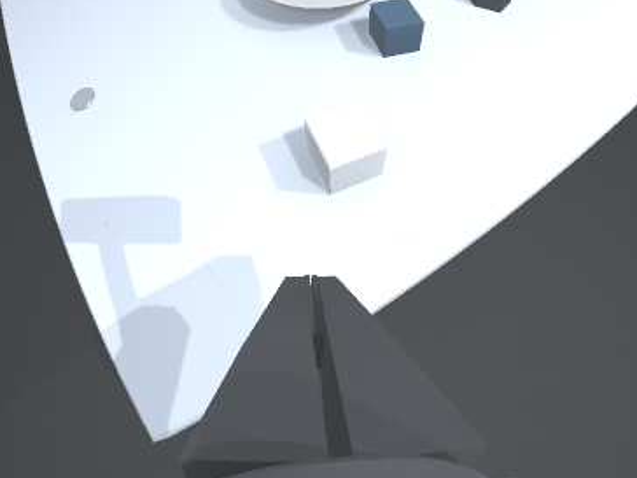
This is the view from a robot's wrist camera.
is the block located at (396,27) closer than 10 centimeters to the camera no
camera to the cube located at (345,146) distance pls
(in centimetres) around 21.8 centimeters
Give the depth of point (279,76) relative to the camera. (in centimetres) around 27.7 centimeters
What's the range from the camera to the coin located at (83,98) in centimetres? around 28.1 centimeters
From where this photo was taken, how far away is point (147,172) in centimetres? around 25.8 centimeters
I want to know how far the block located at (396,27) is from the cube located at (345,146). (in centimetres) around 10.6 centimeters
